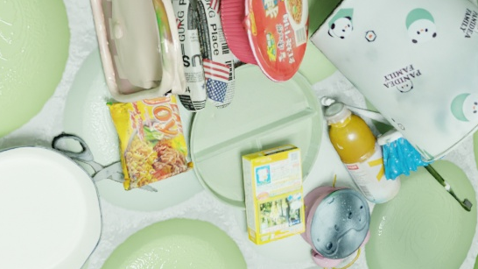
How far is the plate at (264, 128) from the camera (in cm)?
121.5
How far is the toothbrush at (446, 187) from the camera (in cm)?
144.0
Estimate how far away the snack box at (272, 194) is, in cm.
121.7
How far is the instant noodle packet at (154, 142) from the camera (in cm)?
111.4
